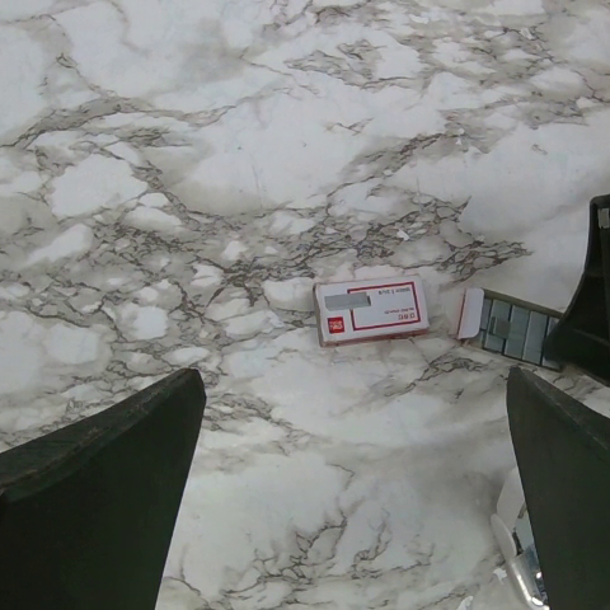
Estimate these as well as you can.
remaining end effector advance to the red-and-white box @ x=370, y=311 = 14 cm
